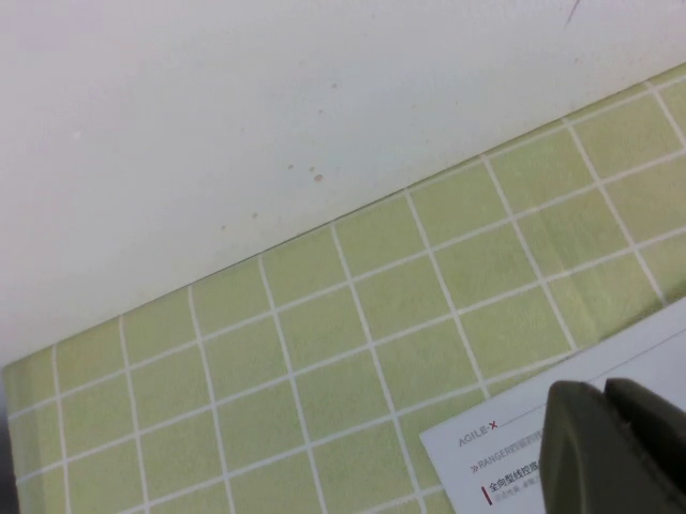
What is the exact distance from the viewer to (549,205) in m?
0.368

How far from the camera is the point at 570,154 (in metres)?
0.377

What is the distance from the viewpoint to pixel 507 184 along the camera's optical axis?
37.8 centimetres

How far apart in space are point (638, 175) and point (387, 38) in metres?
0.178

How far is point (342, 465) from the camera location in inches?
13.29

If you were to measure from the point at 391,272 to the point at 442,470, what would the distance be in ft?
0.369

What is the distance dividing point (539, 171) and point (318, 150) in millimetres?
137

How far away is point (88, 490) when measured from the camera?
0.368 metres

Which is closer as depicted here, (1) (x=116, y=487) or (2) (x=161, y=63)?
(2) (x=161, y=63)

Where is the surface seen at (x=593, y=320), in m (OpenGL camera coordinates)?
(0.131, -0.028, -0.336)

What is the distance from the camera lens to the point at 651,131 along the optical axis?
14.58 inches

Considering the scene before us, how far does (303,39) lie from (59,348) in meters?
0.265

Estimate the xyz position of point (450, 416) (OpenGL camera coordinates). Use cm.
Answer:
(5.8, -7.7, -33.4)

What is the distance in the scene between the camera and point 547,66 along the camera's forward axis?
0.330 m

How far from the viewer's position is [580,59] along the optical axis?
0.334 meters

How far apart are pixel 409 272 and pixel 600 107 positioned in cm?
14.9

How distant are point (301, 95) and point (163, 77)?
0.062m

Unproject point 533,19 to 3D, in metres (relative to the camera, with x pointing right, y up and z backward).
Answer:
(0.087, 0.111, -0.292)

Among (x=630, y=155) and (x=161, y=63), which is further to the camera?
(x=630, y=155)

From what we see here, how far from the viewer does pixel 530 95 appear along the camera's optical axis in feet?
1.143

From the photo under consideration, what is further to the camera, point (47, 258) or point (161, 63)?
point (47, 258)
